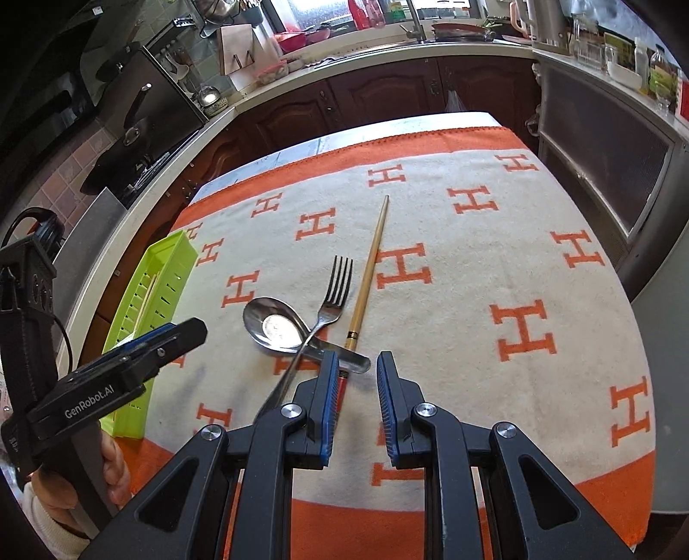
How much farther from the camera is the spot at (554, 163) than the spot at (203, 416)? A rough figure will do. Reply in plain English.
Roughly 440 mm farther from the camera.
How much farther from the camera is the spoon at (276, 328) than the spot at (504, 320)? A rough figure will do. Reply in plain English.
Roughly 40 mm farther from the camera.
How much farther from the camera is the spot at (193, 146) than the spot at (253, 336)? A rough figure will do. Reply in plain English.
Roughly 333 mm farther from the camera.
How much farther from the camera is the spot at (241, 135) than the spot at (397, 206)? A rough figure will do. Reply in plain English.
Roughly 506 mm farther from the camera.
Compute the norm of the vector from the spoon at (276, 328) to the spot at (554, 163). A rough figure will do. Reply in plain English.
About 994 mm apart.
